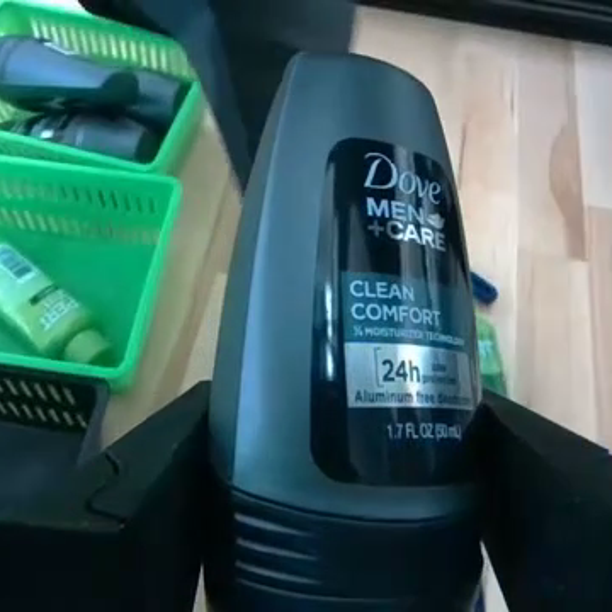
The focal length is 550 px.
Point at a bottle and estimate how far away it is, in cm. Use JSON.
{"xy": [16, 288], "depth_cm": 28.6}
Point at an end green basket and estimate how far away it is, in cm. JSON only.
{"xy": [87, 218], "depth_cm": 31.6}
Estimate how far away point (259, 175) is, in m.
0.091
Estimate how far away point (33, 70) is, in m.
0.308
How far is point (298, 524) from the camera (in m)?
0.070
